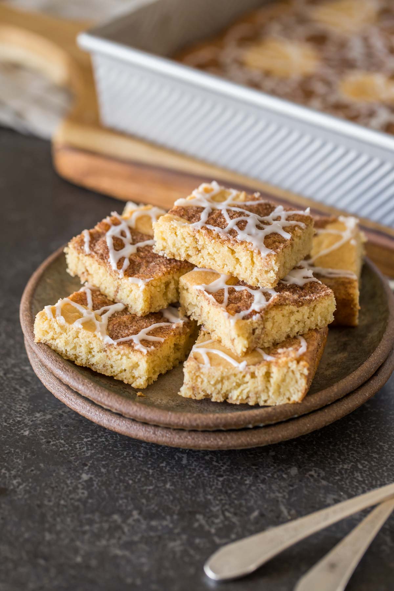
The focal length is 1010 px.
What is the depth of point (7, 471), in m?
0.464
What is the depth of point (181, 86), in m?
0.636
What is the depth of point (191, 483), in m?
0.455
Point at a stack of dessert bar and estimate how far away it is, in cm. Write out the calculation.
Position in the image: (216, 291)
Endpoints: (36, 317), (358, 283)
Size in pixels = sqrt((358 - 36)^2 + (317 - 283)^2) = 324 px
True size: about 15.5 cm
Depth = focal length * true size / size in pixels = 1010 * 15.5 / 324 = 48.3 cm
